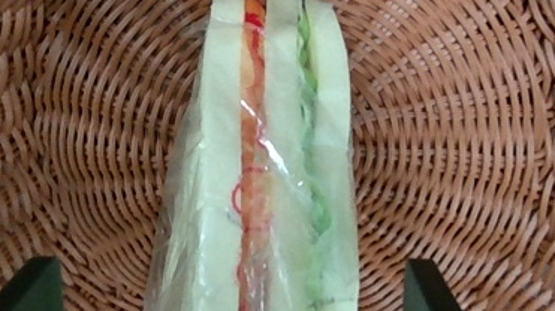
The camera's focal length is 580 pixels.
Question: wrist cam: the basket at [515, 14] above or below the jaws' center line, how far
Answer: 2.6 inches up

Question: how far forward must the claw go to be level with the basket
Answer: 2.9 inches

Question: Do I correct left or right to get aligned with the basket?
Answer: Right

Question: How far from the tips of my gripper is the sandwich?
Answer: 0.5 inches

